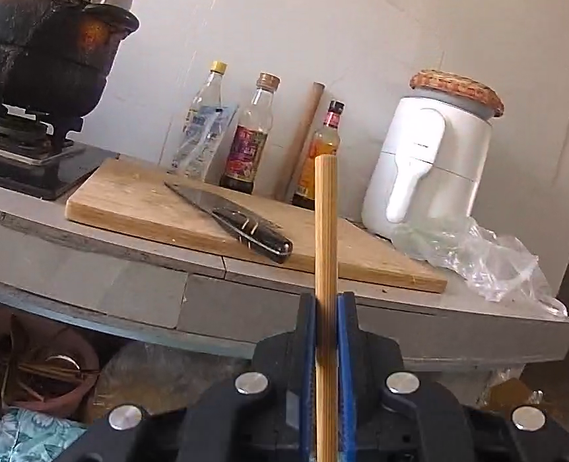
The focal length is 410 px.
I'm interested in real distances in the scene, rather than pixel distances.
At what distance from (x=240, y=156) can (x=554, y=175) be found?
1.070 m

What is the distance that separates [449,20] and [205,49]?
64.6 cm

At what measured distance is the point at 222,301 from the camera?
357mm

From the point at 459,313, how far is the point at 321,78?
0.644 m

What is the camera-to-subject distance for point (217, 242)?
37.0cm

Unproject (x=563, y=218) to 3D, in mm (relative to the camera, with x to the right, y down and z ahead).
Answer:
(992, -31, 1204)

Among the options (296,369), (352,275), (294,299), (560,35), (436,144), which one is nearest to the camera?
(296,369)

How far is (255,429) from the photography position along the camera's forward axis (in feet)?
0.241

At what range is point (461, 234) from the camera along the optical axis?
0.596m

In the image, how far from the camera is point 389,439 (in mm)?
69

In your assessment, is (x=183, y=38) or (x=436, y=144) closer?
(x=436, y=144)

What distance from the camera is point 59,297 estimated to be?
31.8 cm

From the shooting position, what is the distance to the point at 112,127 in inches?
31.81

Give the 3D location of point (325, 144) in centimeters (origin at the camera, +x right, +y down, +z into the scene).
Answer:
(8.8, -18.7, 86.4)

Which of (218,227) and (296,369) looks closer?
(296,369)

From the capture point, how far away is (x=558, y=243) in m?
1.223

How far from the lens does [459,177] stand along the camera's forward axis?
741mm

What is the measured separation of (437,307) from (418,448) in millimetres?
395

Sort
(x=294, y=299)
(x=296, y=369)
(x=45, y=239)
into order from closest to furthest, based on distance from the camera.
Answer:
(x=296, y=369)
(x=45, y=239)
(x=294, y=299)

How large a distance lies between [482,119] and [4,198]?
81.0 centimetres

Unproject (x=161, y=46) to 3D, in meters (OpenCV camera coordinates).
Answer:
(-0.276, -0.392, 0.787)

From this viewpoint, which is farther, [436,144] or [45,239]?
[436,144]

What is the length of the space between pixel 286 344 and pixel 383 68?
0.946 meters
